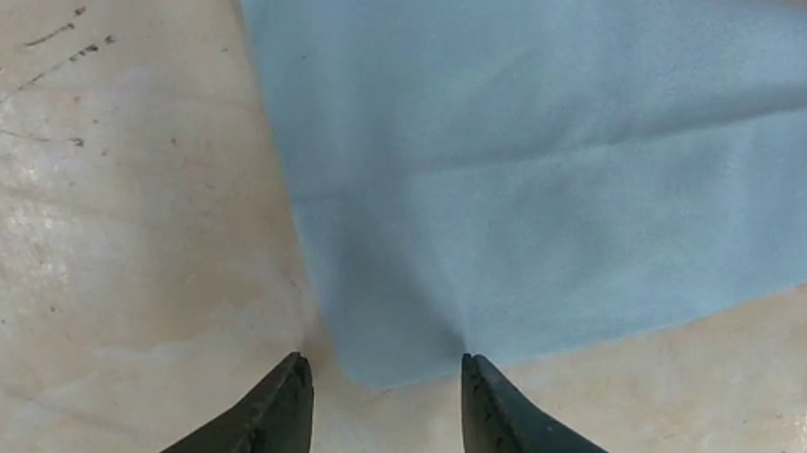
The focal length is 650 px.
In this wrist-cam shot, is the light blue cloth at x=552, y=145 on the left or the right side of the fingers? Right!
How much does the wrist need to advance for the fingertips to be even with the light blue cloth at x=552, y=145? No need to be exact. 3 cm in the pointing direction.
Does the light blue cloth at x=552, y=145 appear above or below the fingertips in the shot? The light blue cloth at x=552, y=145 appears above the fingertips in the shot.
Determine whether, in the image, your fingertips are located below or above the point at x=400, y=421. In the image, the fingertips are above the point at x=400, y=421.
